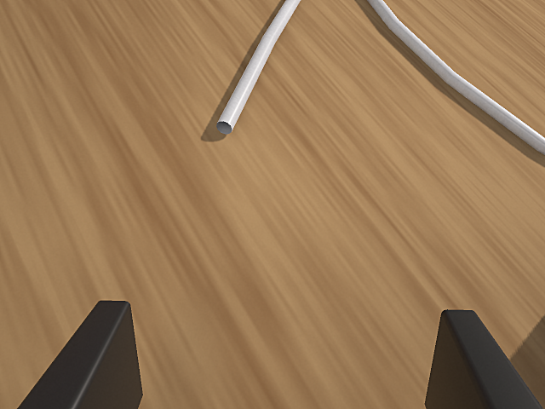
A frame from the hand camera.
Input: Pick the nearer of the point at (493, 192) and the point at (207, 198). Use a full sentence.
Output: When the point at (493, 192) and the point at (207, 198) are compared by distance to the camera, the closer is the point at (207, 198).
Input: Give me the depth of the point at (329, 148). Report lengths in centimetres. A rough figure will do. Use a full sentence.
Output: The point at (329, 148) sits 15 cm from the camera.
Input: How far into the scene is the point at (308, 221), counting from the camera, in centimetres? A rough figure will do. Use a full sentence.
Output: Relative to the camera, the point at (308, 221) sits at a depth of 13 cm.
